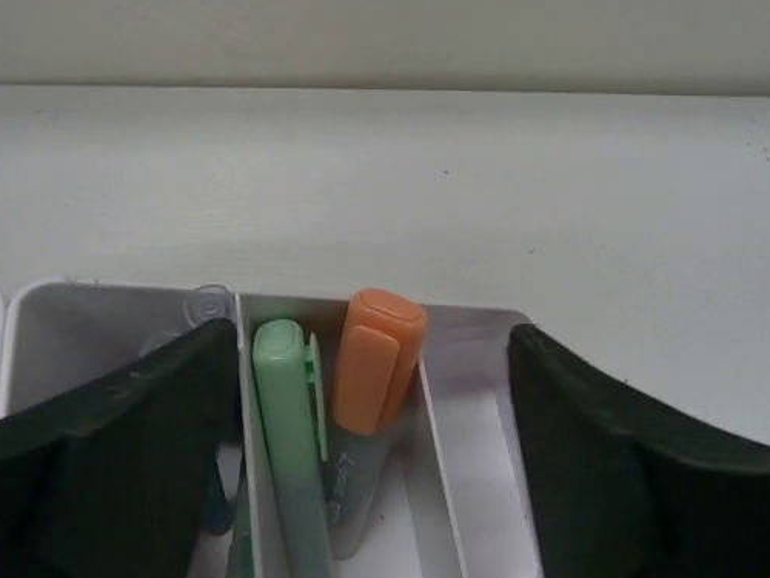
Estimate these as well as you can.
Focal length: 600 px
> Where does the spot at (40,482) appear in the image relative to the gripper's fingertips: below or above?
Below
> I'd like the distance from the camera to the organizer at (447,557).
About 0.166 metres
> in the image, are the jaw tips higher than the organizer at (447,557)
Yes
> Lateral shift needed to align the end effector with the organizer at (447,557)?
Right by 0.021 metres
